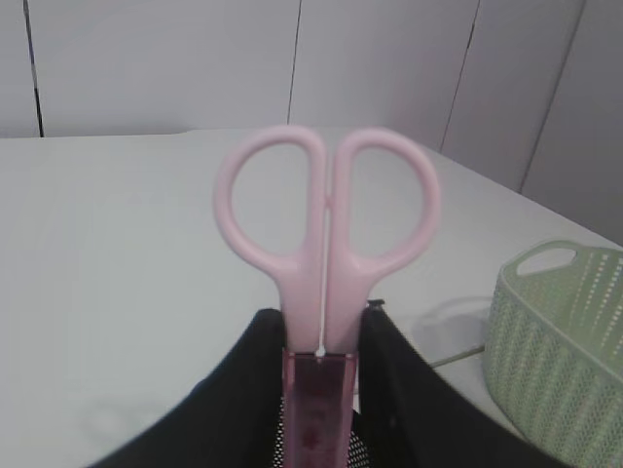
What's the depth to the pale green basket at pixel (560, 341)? about 27.1 cm
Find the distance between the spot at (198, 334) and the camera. about 36.4 cm
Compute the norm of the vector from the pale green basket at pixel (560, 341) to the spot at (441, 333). about 13.6 cm
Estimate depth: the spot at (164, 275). about 42.8 cm
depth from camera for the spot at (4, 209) about 49.8 cm
